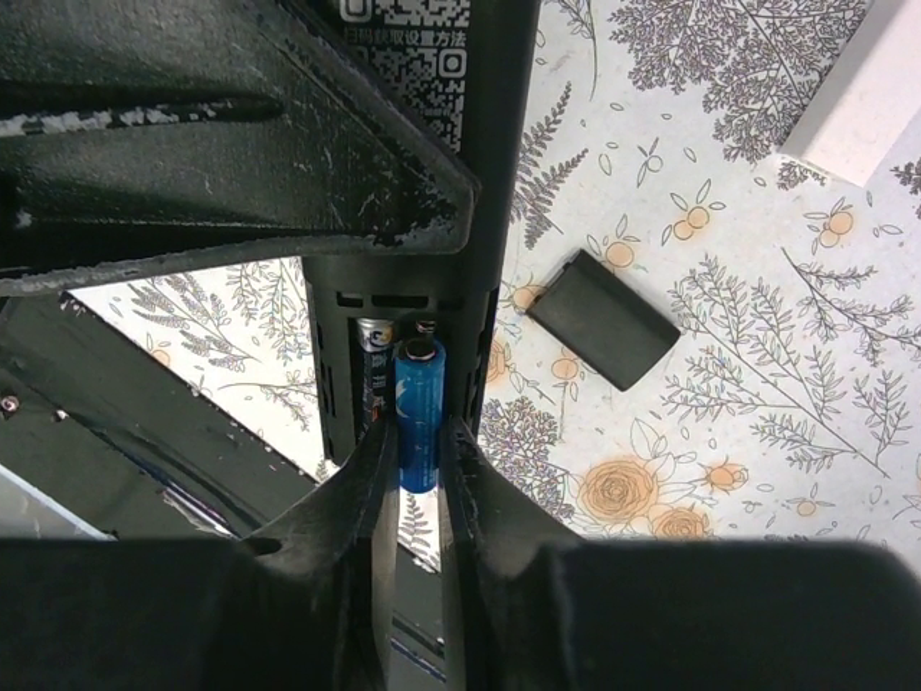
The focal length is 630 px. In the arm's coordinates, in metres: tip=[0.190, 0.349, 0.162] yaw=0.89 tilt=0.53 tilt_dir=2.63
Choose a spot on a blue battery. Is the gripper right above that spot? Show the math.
Blue battery: at (422, 411)
Going straight down, the gripper lands at: (418, 429)
Error right in the image ≈ 0.002 m
Error up in the image ≈ 0.012 m
Image right, in the arm's axes = (cos(yaw), sin(yaw)) = (cos(0.89), sin(0.89)) = (0.629, 0.777)
Image up, in the arm's axes = (-sin(yaw), cos(yaw)) = (-0.777, 0.629)
Move = error right × image right + error up × image up = 0.002 × (0.629, 0.777) + 0.012 × (-0.777, 0.629) = (-0.008, 0.009) m
Target = tip + move = (0.190, 0.349) + (-0.008, 0.009) = (0.182, 0.358) m
Distance to move = √((-0.008)² + 0.009²) = 0.012 m
Lined up (within 0.02 m)? 0.012 < 0.02, so yes
